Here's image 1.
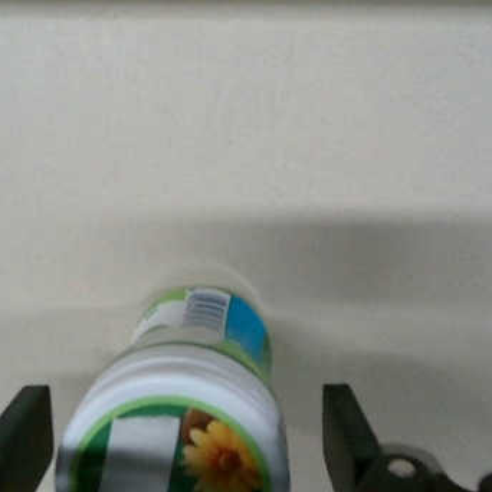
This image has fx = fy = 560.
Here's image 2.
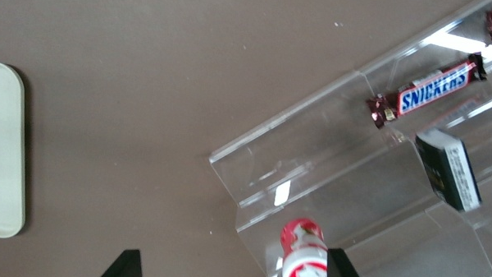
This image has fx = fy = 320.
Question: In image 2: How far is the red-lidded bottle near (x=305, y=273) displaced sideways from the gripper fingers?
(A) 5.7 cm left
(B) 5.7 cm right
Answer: B

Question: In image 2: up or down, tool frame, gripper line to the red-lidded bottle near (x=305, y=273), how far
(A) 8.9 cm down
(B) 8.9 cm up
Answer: A

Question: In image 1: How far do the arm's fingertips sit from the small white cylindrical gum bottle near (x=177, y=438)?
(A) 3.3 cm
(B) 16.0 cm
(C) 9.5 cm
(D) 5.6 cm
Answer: A

